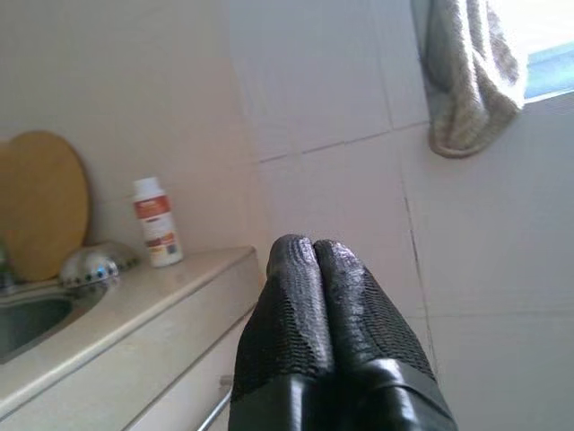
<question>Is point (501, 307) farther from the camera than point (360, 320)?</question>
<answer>Yes.</answer>
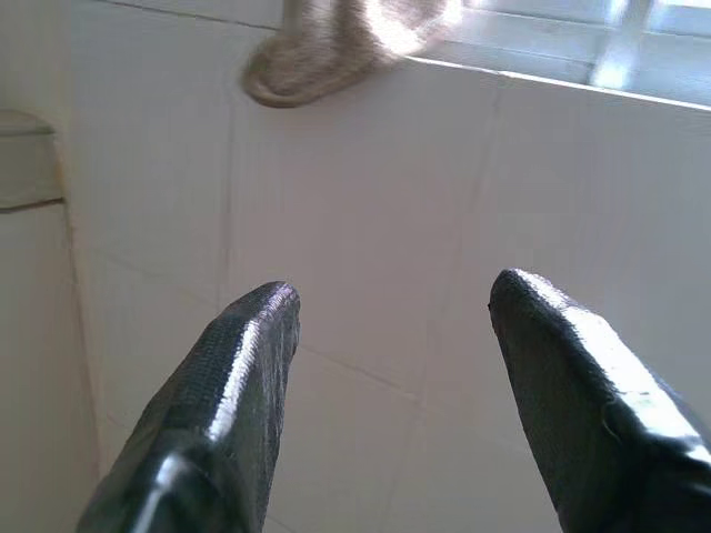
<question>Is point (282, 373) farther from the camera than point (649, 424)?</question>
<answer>Yes.</answer>
